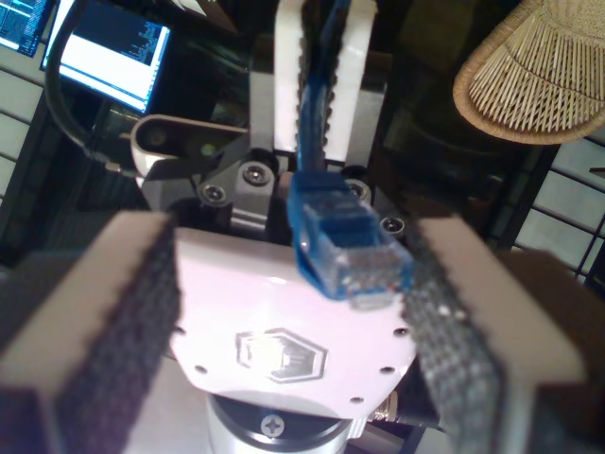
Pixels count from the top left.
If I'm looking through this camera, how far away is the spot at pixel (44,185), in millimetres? ~2465 mm
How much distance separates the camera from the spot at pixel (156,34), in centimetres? ~188.6 cm
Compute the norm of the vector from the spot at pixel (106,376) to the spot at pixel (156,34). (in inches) ~77.6 in
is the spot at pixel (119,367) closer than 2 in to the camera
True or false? false
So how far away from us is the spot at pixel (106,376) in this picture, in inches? ~3.2 in
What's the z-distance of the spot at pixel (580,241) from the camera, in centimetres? ~252.1 cm
